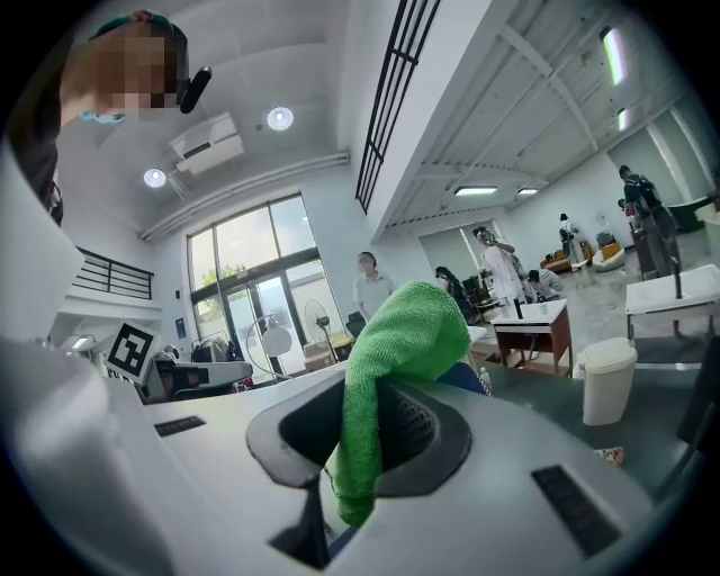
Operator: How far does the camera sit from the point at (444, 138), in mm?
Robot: Approx. 1620 millimetres.
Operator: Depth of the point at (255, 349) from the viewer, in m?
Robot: Approx. 3.381 metres.
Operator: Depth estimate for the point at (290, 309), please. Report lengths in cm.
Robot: Approx. 362.1 centimetres.
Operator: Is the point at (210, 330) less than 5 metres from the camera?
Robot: Yep.
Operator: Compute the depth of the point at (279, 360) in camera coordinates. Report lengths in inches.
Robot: Approx. 134.3 inches.
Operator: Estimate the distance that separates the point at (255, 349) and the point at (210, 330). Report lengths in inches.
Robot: Approx. 50.7 inches.
